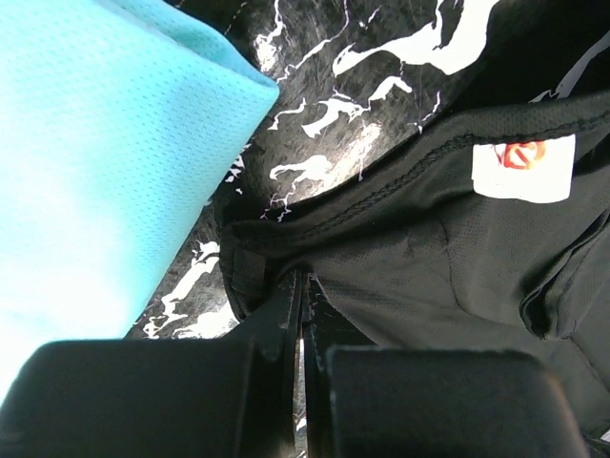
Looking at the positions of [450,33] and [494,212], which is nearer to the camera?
[450,33]

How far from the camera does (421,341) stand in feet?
0.66

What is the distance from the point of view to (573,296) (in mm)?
203

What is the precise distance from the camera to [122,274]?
105 mm

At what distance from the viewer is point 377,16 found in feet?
0.33

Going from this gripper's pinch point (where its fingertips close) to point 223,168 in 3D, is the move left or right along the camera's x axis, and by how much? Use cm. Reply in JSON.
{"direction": "left", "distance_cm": 1.9}

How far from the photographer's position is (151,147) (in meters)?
0.08

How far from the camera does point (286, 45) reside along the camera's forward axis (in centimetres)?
9.8

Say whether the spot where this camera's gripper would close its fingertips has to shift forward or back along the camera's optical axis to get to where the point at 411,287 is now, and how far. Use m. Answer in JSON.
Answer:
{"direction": "forward", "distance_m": 0.021}

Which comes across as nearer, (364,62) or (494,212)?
(364,62)

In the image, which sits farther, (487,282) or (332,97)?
(487,282)

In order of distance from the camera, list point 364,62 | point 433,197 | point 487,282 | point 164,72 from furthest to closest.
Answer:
point 487,282, point 433,197, point 364,62, point 164,72

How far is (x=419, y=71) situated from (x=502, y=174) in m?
0.04

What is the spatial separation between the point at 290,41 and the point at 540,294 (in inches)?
7.19

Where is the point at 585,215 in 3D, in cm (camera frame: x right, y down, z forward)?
(12.5, -0.8, 16.5)

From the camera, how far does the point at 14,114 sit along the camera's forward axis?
0.07 meters

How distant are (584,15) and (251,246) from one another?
13.2cm

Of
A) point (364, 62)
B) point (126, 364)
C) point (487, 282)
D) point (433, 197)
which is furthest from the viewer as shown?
point (487, 282)

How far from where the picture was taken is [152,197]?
0.295ft

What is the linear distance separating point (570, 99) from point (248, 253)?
0.354 ft

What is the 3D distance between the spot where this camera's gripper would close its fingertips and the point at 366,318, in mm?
46

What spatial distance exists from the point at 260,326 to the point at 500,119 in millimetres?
91

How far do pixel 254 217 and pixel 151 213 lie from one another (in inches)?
1.65

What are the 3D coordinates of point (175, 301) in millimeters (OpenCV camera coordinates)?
(-51, 26, 143)

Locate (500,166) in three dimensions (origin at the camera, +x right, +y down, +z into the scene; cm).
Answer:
(6.5, -2.2, 12.3)

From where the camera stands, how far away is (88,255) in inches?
3.79

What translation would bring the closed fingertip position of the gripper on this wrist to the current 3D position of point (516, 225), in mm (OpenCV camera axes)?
(92, -22, 9)
